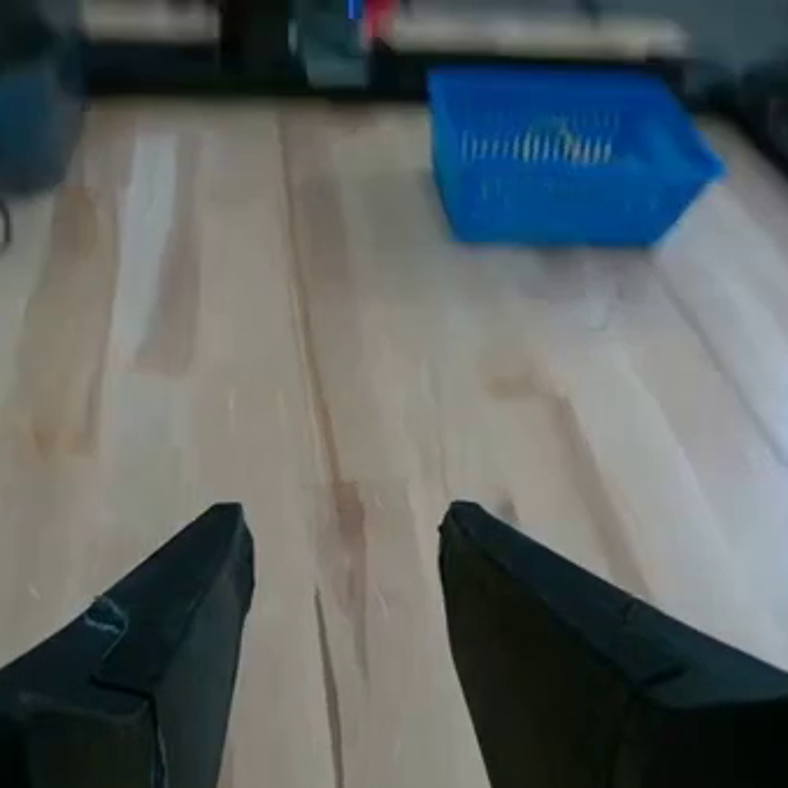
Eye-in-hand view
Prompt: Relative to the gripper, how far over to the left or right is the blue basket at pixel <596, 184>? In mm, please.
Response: Looks like 159 millimetres right.

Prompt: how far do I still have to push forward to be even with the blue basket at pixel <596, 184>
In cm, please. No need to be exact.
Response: About 33 centimetres, forward only.

